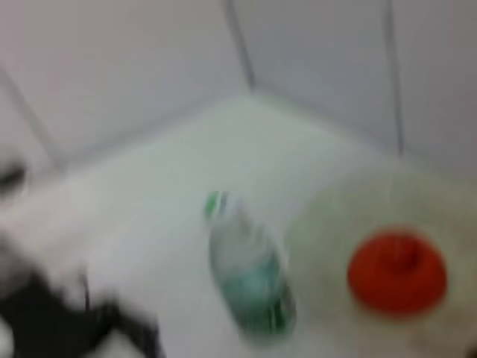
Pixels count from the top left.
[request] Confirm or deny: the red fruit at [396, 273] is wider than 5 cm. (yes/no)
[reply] Yes.
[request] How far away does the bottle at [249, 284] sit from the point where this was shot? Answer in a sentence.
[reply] Measured from the camera, the bottle at [249, 284] is 0.354 m away.
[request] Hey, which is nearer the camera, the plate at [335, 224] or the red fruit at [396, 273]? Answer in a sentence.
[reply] Of the plate at [335, 224] and the red fruit at [396, 273], nearest the camera position is the red fruit.
